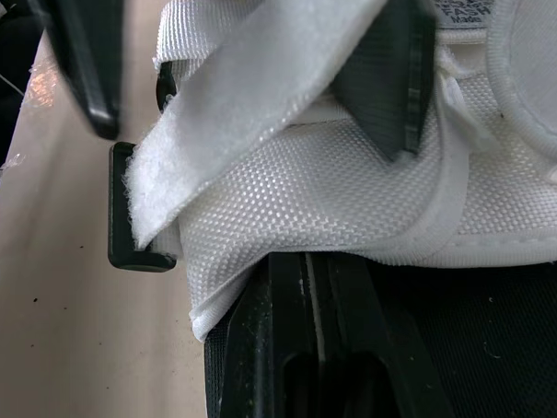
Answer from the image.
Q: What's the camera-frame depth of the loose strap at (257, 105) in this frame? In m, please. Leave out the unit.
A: 0.060
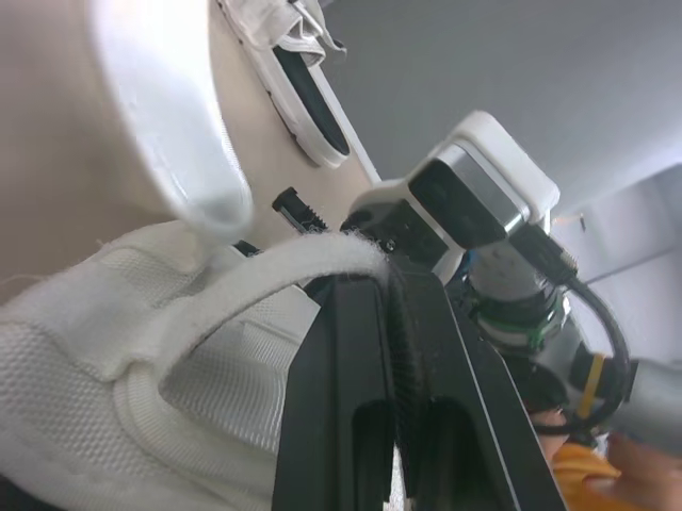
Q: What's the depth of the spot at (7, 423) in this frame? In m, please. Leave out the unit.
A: 0.070
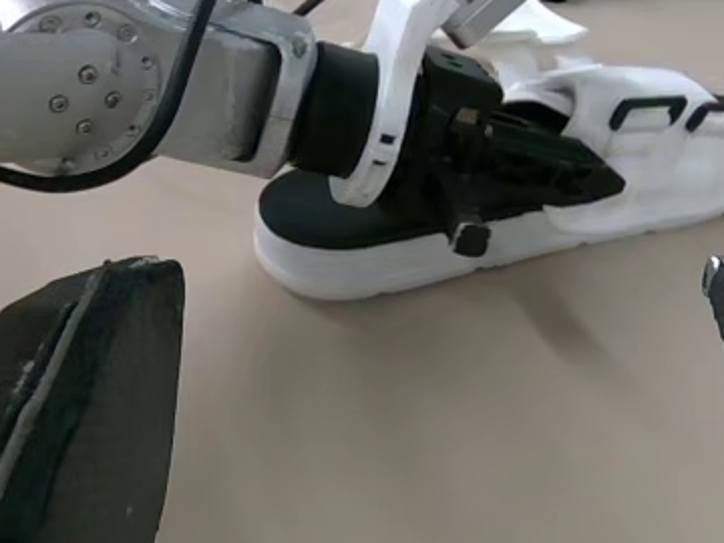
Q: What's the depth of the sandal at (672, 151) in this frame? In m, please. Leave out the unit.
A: 0.343
